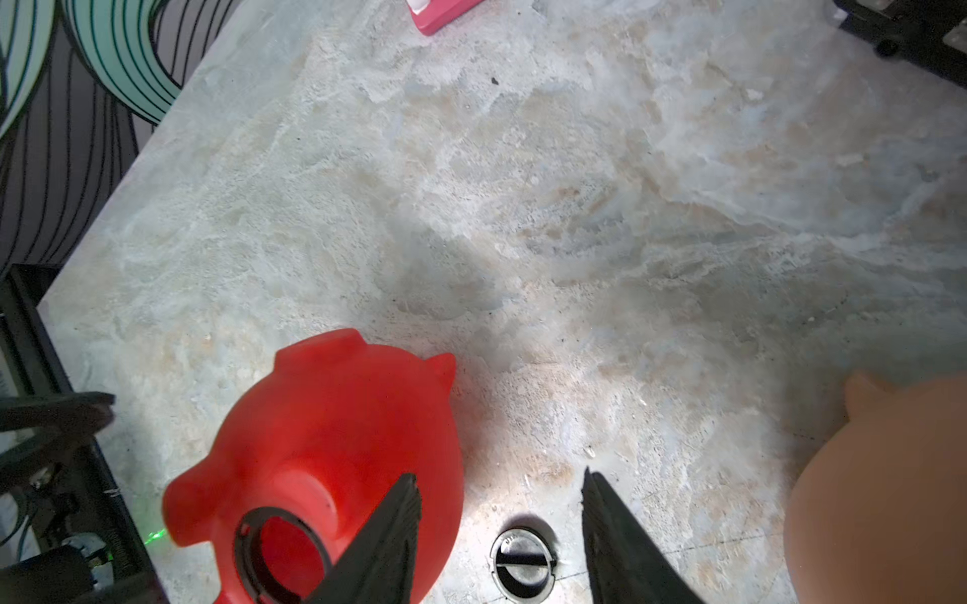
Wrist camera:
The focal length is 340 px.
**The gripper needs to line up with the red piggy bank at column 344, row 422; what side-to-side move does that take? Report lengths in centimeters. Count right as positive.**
-5.4

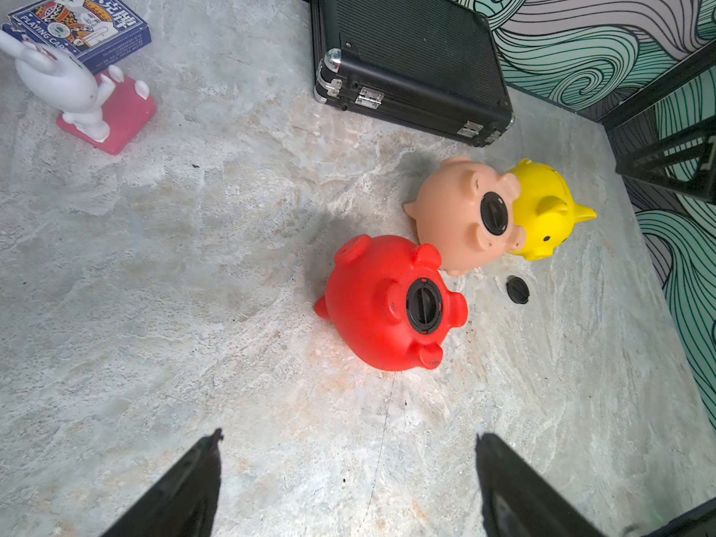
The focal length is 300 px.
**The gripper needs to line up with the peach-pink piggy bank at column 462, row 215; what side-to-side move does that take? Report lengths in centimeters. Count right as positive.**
11.7

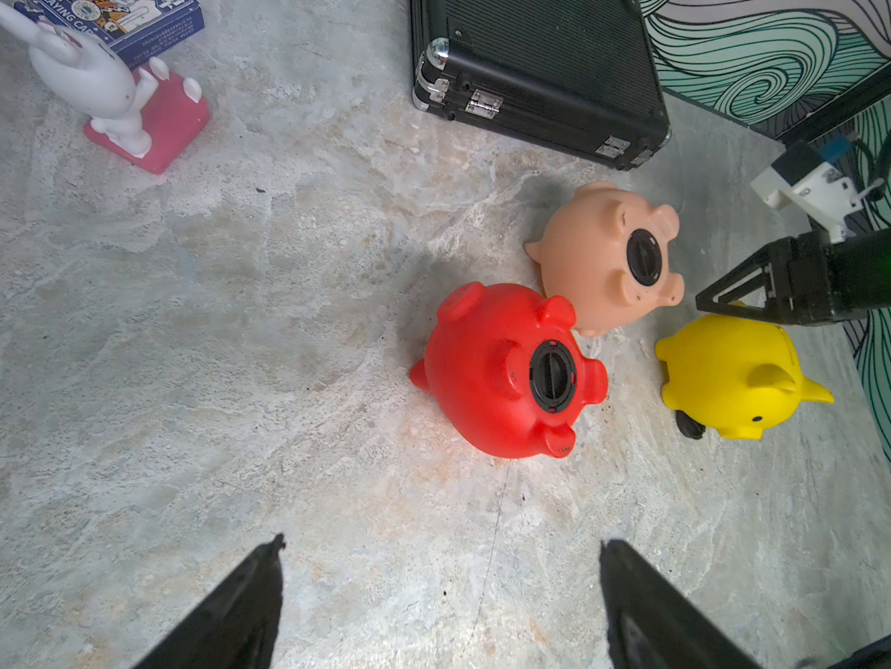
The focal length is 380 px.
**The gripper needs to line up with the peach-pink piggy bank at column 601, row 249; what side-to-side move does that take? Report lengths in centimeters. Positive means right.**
12.7

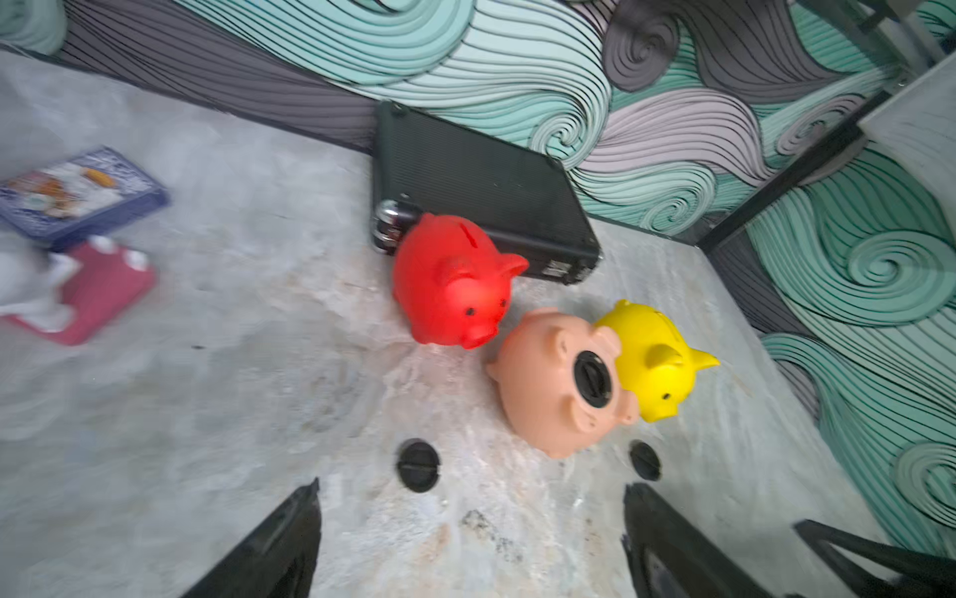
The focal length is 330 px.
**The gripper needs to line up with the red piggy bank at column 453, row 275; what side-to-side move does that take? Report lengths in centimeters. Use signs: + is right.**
-1.4

